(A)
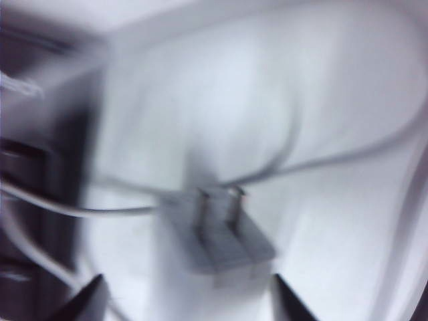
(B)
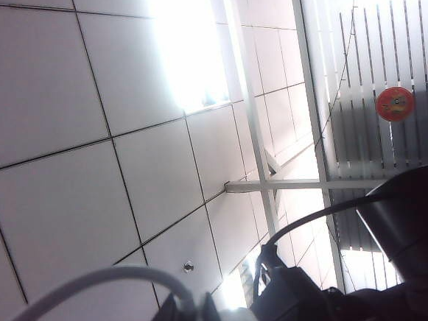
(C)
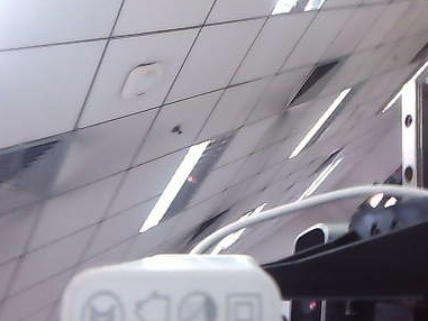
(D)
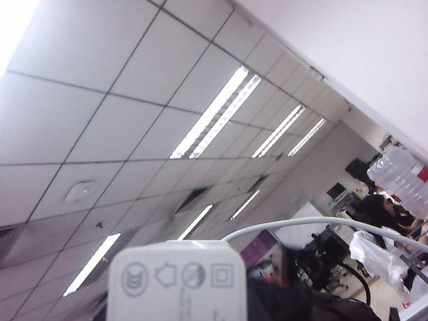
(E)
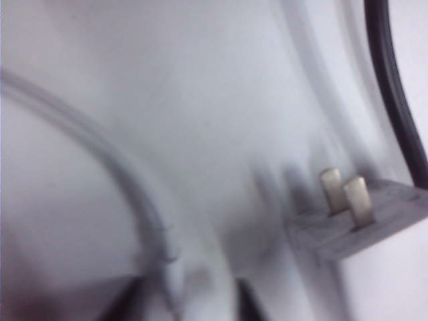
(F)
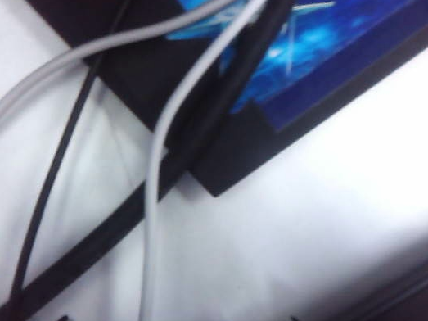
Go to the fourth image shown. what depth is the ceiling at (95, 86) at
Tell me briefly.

Close to 71.2 inches.

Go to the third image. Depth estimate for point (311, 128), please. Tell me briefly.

210.8 inches or so.

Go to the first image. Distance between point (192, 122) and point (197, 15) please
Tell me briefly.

Looks like 1.6 inches.

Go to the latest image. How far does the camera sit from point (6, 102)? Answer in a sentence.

Point (6, 102) sits about 5.1 inches away.

